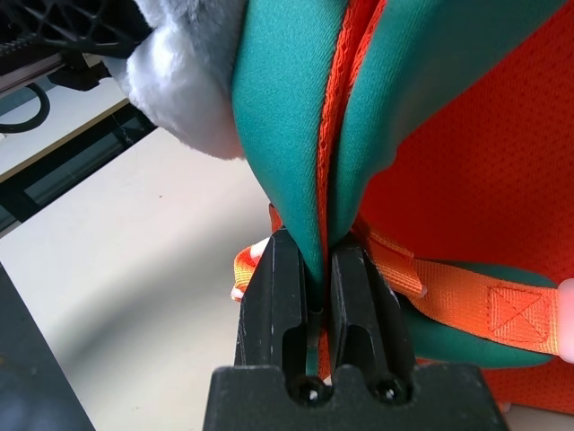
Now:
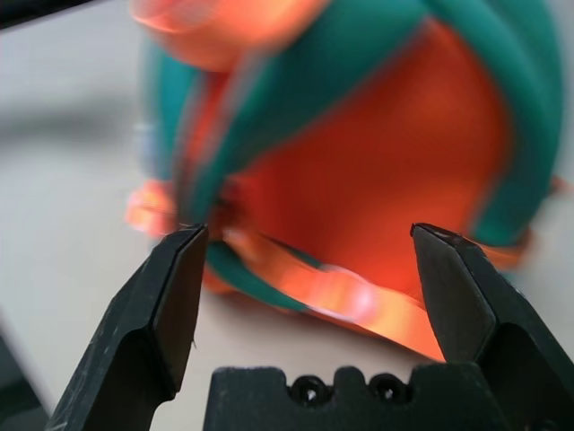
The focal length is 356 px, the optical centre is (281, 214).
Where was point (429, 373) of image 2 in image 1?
on the gripper
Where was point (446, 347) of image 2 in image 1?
on the gripper
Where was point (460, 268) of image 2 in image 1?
on the gripper
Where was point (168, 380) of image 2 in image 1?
on the gripper
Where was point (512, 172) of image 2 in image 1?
out of view
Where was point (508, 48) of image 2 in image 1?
out of view
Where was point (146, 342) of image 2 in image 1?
on the gripper
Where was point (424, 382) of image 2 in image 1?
on the gripper
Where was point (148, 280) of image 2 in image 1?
on the gripper
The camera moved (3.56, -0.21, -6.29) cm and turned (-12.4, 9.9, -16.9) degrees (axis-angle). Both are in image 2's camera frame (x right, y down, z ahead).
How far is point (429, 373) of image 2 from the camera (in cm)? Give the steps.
Match in image 1: it moves with the camera, so can't triangulate
Depth by eye ≈ 6.0 cm
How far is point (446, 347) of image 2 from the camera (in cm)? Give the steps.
Match in image 1: it moves with the camera, so can't triangulate
Depth by eye ≈ 10.1 cm
